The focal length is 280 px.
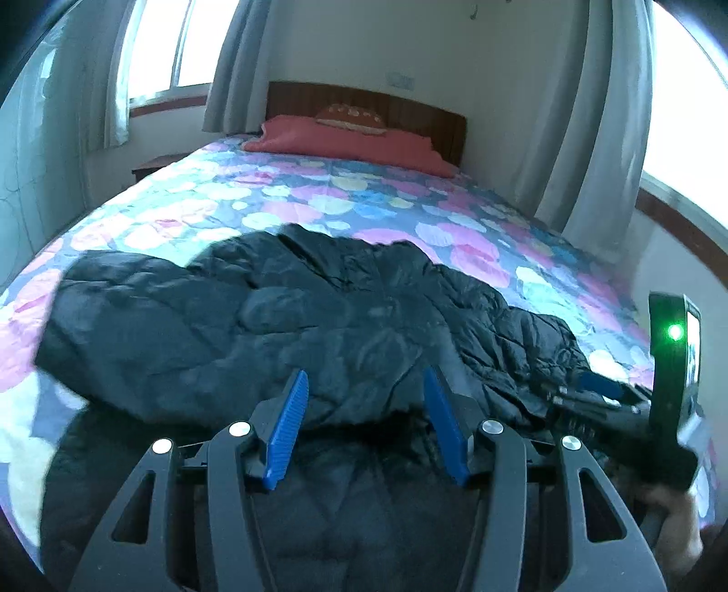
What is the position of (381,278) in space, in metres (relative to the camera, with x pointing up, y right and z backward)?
(0.031, 0.018, -0.338)

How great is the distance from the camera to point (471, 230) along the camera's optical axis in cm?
64.1

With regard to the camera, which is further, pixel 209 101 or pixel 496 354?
pixel 209 101

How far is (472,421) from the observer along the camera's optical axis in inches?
3.16

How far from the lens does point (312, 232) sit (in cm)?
35.4

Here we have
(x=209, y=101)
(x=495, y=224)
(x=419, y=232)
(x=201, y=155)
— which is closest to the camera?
(x=419, y=232)

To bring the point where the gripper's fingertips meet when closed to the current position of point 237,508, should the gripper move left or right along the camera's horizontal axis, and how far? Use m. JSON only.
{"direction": "left", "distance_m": 0.028}

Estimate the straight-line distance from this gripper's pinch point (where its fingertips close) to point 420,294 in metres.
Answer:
0.208

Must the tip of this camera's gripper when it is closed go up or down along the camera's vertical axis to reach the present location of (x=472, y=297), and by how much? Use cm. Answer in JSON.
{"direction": "up", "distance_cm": 4.4}

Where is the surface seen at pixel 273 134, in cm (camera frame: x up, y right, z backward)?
(92.0, -50.4, -125.4)

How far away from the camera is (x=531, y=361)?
257 mm

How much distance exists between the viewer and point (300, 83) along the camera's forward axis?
4.198 ft

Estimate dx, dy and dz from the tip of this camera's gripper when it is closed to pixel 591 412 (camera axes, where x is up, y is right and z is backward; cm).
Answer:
(-4.3, 16.2, -1.0)

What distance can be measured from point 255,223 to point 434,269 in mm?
312

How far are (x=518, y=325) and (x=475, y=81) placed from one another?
74.38 inches

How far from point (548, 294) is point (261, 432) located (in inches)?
21.28

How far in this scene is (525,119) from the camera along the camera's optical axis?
2.596ft

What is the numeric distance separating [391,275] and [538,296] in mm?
298

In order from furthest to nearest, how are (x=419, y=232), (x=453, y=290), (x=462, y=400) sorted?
(x=419, y=232) > (x=453, y=290) > (x=462, y=400)

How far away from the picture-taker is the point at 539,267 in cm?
55.4

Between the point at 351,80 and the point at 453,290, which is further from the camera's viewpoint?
the point at 351,80

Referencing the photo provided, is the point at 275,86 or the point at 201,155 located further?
the point at 275,86

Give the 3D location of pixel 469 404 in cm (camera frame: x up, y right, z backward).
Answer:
(-3.5, 3.6, -8.9)

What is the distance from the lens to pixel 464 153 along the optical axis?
61.76 inches

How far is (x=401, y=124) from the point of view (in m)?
1.499

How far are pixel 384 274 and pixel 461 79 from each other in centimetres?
189.6

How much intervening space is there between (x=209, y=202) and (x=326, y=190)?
296mm
